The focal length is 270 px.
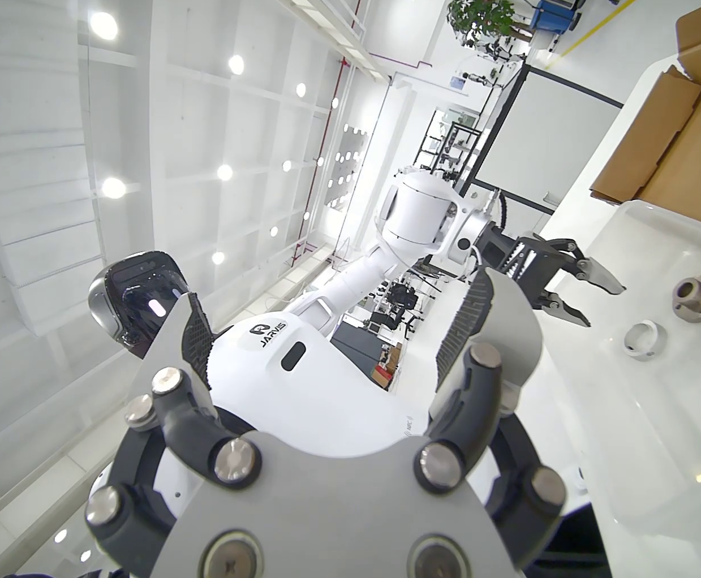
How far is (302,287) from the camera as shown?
7378 mm

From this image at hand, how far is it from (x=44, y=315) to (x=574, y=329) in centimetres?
543.0

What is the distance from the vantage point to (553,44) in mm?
3721

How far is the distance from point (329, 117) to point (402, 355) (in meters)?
5.714

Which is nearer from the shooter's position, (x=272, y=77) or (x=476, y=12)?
(x=476, y=12)

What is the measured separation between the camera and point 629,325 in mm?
351

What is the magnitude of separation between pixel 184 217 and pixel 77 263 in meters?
1.556

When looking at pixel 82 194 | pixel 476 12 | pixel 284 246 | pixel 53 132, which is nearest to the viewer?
pixel 53 132

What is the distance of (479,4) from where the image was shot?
359.4 centimetres

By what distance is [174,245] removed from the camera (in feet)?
14.634

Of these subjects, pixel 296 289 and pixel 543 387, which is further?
pixel 296 289

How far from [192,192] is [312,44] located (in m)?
3.775

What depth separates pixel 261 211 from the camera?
5.735m

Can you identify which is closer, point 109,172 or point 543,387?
point 543,387

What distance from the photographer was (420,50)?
5.291m

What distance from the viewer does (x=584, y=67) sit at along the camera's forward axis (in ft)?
8.950

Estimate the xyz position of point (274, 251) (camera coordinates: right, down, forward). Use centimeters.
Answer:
(-201.9, -94.4, 685.6)

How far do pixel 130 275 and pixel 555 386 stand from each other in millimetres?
771

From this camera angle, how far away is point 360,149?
21.147ft

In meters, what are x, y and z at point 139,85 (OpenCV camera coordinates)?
(-2.593, -2.497, 3.000)

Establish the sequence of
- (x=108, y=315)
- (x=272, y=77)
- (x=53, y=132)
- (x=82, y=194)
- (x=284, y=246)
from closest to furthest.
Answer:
(x=108, y=315) → (x=53, y=132) → (x=82, y=194) → (x=272, y=77) → (x=284, y=246)

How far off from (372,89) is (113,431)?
8.928 metres

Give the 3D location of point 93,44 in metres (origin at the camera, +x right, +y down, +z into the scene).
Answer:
(-2.728, -2.594, 2.430)
